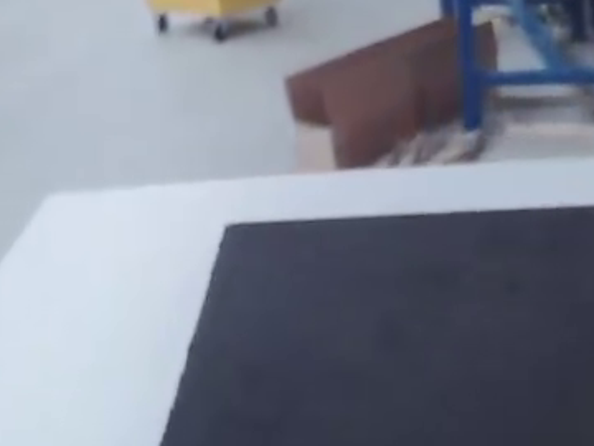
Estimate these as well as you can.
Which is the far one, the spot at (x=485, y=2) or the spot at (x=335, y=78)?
spot at (x=485, y=2)
